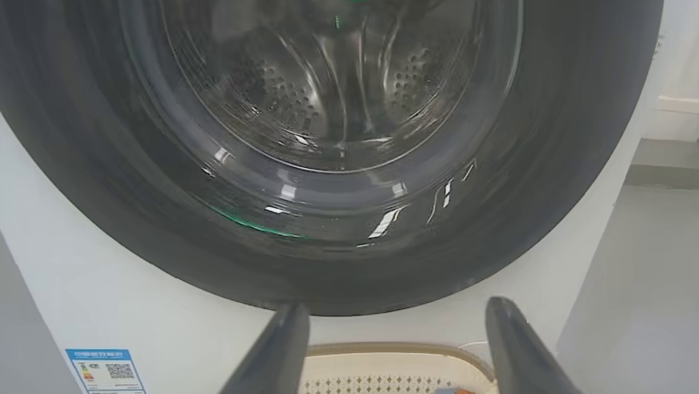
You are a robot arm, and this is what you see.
Input: How much distance separates the camera from the spot at column 654, row 36?
a) 69.3 centimetres
b) 31.7 centimetres
Output: b
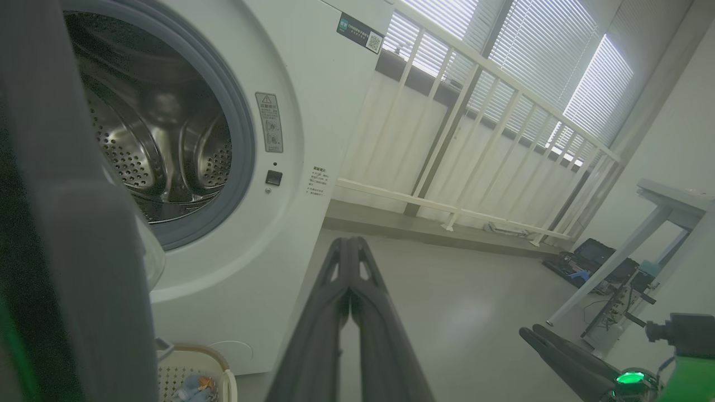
Input: How much distance separates the camera from the spot at column 310, row 192?
a) 227.8 centimetres
b) 76.3 centimetres
c) 44.1 centimetres
d) 131.8 centimetres
Output: c
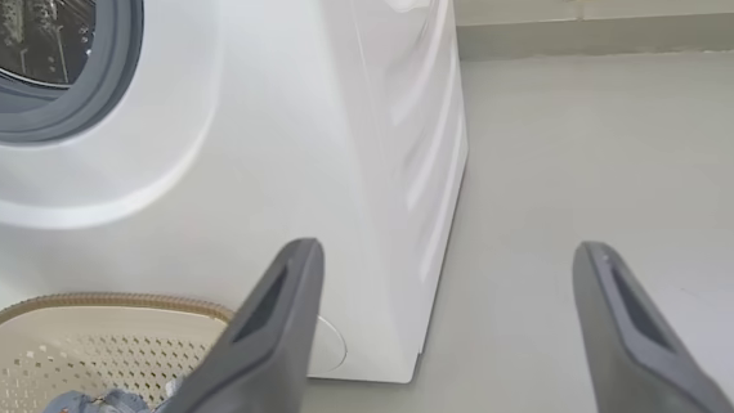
Input: How much distance separates the camera from the spot at column 693, row 332?
a) 38.6 centimetres
b) 62.8 centimetres
Output: b
